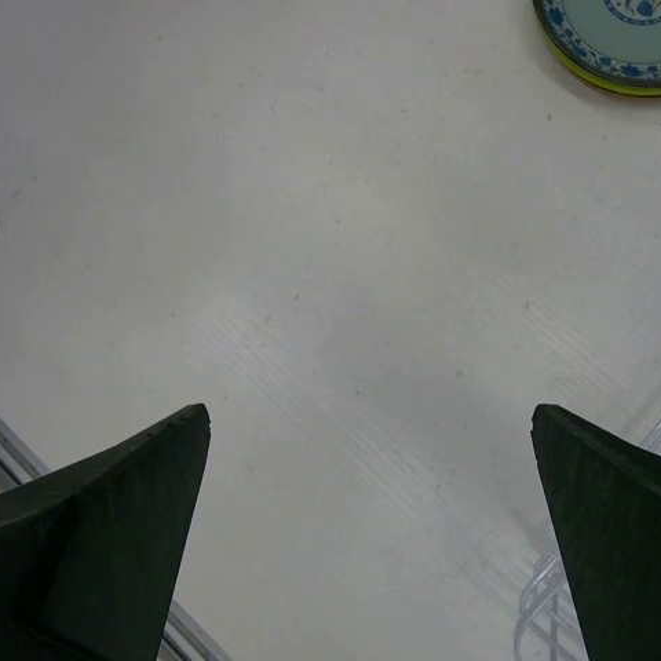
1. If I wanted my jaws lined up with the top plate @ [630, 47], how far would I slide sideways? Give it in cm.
Right 16.7 cm.
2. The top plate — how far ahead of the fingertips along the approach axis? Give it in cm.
28.0 cm.
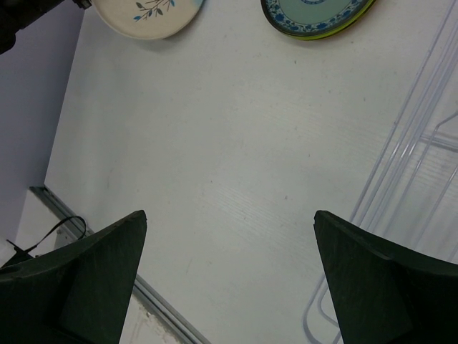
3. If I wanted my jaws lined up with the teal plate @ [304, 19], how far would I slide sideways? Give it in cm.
Right 9.7 cm.
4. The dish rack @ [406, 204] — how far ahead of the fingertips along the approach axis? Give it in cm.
9.7 cm.
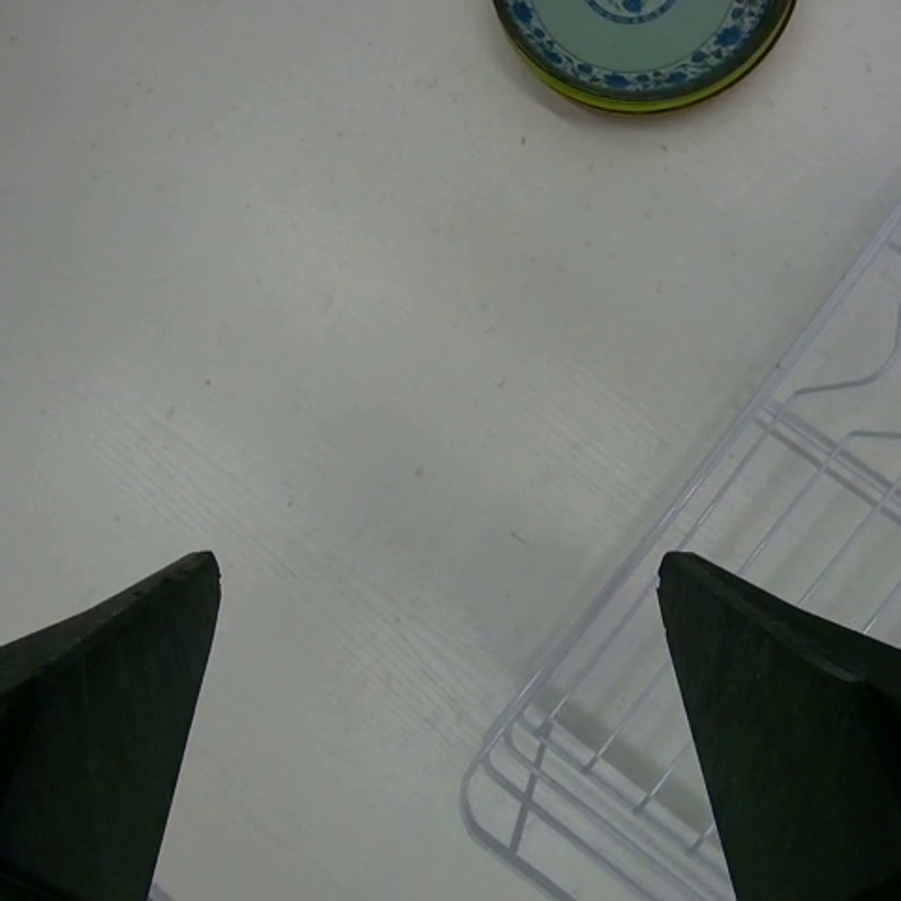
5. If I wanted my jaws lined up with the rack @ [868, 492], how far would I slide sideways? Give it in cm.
Right 21.1 cm.
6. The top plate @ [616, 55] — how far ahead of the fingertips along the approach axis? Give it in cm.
31.3 cm.
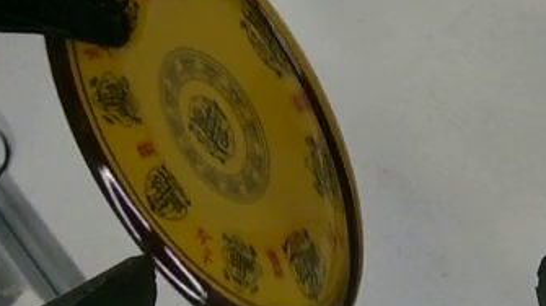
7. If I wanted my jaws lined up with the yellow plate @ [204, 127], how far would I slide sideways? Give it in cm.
Left 5.0 cm.
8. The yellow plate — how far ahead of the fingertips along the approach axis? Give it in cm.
8.5 cm.
